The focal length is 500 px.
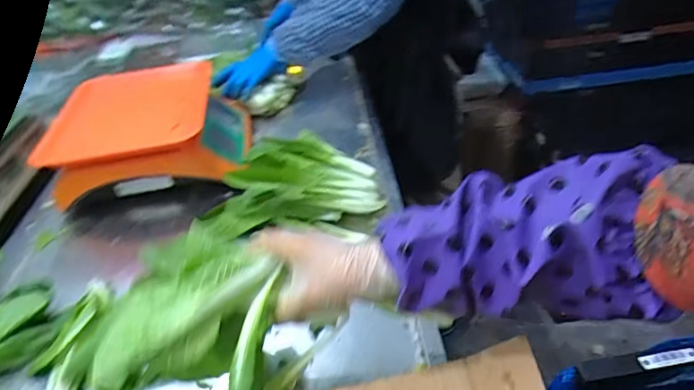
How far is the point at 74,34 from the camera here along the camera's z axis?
1242 mm

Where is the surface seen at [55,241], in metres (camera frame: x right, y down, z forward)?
(-0.415, 0.066, 0.718)

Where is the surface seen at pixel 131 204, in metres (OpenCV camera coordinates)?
(-0.335, 0.015, 0.780)

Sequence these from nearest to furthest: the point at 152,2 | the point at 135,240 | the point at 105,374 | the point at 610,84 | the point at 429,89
1. the point at 105,374
2. the point at 135,240
3. the point at 429,89
4. the point at 152,2
5. the point at 610,84

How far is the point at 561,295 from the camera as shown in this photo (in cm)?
38.9

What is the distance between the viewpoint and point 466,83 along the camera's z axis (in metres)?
1.373

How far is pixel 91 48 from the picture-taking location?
3.994 feet

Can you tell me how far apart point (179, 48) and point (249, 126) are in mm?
481

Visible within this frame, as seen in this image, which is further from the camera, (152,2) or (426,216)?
(152,2)

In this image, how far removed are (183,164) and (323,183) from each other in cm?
21.1

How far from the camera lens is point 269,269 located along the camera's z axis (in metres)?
0.440

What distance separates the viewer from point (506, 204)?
37.6 centimetres

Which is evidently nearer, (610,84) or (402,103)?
(402,103)

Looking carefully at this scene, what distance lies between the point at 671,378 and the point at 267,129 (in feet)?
2.419

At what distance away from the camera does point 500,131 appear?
1391 mm

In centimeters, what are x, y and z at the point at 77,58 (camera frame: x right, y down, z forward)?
(-66.3, -33.6, 123.7)

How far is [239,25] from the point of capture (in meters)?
1.310

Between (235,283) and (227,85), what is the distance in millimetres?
625

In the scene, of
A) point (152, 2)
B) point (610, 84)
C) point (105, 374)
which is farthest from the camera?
point (610, 84)

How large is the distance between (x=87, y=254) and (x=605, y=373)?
29.74 inches

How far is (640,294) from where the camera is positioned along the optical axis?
0.347 metres

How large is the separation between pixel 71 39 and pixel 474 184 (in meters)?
1.209

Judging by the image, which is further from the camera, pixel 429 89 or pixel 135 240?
pixel 429 89
